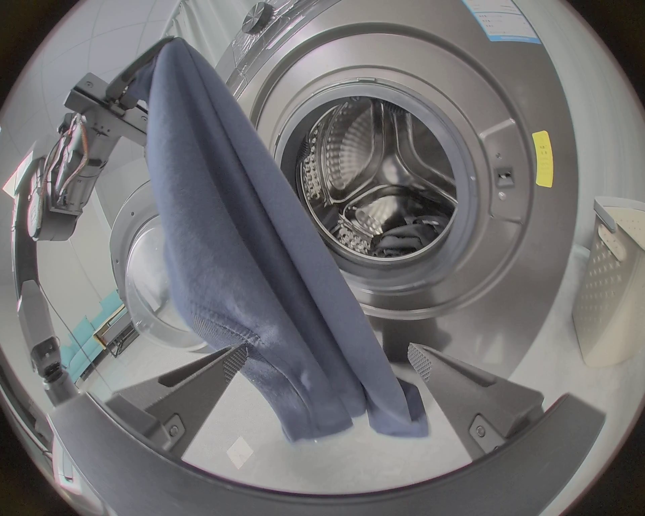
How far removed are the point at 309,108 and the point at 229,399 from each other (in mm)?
907

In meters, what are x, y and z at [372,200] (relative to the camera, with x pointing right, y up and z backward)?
(0.160, 0.184, -0.534)

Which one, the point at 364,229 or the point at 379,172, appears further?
the point at 364,229

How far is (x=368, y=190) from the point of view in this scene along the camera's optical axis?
0.514m

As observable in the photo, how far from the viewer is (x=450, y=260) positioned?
0.685 ft

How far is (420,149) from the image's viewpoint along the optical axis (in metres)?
0.367

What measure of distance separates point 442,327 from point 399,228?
9.64 inches

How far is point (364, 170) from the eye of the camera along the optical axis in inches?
19.01

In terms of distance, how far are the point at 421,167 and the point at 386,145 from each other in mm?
109

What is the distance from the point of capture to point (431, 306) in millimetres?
266

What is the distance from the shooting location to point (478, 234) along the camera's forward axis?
0.556 feet

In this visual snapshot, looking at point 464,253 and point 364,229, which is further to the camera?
point 364,229

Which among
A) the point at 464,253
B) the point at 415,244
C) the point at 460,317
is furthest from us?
the point at 415,244

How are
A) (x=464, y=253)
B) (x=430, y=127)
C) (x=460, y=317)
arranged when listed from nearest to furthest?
(x=430, y=127), (x=464, y=253), (x=460, y=317)

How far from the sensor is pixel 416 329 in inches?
12.15

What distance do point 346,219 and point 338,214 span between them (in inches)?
1.50

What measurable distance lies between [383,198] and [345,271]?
29.9 cm

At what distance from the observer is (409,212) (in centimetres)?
51.1

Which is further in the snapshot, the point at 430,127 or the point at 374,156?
the point at 374,156

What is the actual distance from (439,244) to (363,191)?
0.332 m

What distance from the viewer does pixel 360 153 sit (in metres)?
0.464

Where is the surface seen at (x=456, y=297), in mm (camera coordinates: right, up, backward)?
(209, -62, -228)

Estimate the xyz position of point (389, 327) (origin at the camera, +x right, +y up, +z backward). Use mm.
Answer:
(146, -152, -351)
